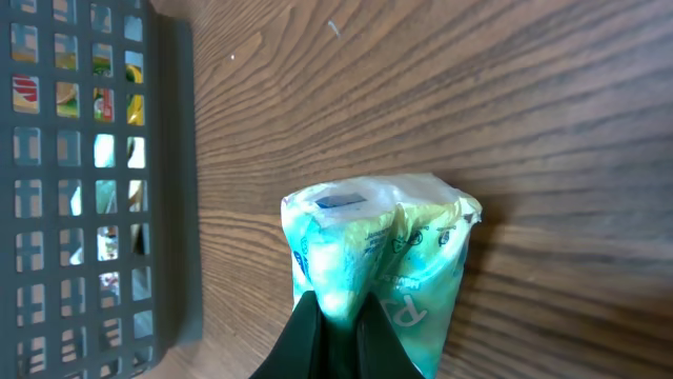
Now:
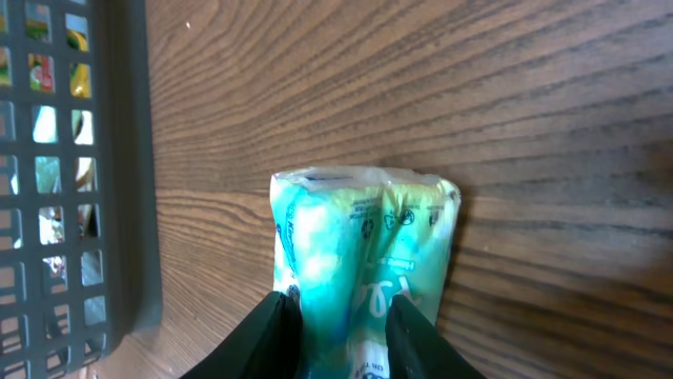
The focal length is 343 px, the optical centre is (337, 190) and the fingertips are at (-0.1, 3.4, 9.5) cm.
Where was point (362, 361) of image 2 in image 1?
out of view
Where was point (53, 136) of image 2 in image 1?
[110, 161]
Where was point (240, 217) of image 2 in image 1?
[280, 238]
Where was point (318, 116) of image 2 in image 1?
[358, 144]
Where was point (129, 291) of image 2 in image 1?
[173, 307]
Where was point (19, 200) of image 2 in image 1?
[81, 220]
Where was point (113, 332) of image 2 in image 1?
[158, 345]
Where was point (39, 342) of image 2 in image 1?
[94, 353]
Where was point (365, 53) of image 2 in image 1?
[404, 86]
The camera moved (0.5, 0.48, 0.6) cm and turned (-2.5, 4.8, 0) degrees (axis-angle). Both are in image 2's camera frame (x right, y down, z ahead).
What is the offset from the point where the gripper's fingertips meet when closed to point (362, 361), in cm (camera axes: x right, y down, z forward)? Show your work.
In image 1: out of view, so can't triangulate
Depth ~ 9.3 cm
Right of the camera = (x - centre x) * depth / focal length = (362 - 337) * 9.3 / 343 = 0.7 cm
Down from the camera = (y - centre y) * depth / focal length = (361 - 190) * 9.3 / 343 = 4.6 cm
From the fingertips = (right, down, depth) - fingertips = (0.7, 4.6, 9.3) - (-0.1, 3.4, 9.5) = (0.8, 1.2, -0.2) cm
Between the fingers? maybe
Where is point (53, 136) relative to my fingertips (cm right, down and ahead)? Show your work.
In image 1: (110, 161)
Lens distortion: small, but there's too little parallax to triangulate reliably
Depth ~ 24.8 cm
Right of the camera ~ -20.9 cm
Down from the camera ~ -3.9 cm
From the fingertips = (right, down, depth) - fingertips = (-20.9, -3.9, 24.8) - (-0.1, 3.4, 9.5) = (-20.8, -7.3, 15.3) cm
Between the fingers? no
